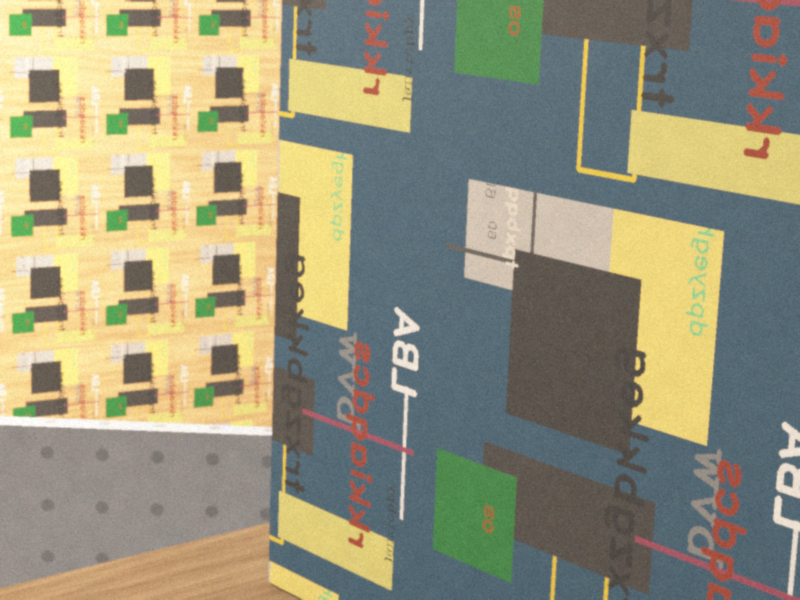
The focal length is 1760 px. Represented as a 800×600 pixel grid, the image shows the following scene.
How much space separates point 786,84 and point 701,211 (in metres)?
0.033

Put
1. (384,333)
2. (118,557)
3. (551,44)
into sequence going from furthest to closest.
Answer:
(118,557) > (384,333) > (551,44)

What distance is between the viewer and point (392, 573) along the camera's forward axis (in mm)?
452

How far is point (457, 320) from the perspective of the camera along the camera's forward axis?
422 millimetres

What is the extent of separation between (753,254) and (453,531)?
0.118m

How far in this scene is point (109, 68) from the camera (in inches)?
112.01

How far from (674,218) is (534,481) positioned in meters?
0.077

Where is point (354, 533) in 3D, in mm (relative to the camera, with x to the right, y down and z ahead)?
(-12, 61, 462)

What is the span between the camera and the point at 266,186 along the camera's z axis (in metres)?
3.028

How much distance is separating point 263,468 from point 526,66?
37.70 inches

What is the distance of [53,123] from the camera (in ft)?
9.248

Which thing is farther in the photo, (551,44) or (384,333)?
(384,333)

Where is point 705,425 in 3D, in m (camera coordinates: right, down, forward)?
(0.064, 0.026, 0.368)

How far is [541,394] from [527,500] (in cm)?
2.6

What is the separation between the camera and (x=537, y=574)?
1.350 feet

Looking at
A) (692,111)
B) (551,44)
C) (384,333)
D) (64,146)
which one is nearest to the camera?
(692,111)

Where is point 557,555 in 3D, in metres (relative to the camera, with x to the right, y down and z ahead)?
(0.036, 0.059, 0.406)

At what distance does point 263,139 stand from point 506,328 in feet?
8.609

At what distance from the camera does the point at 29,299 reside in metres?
2.862

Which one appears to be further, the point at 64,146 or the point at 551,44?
the point at 64,146

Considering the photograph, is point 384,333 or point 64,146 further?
point 64,146

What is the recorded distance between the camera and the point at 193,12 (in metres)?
2.895

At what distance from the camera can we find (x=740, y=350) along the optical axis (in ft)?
1.176
